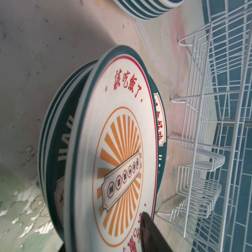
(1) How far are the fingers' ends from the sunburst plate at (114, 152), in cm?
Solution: ~4.5 centimeters
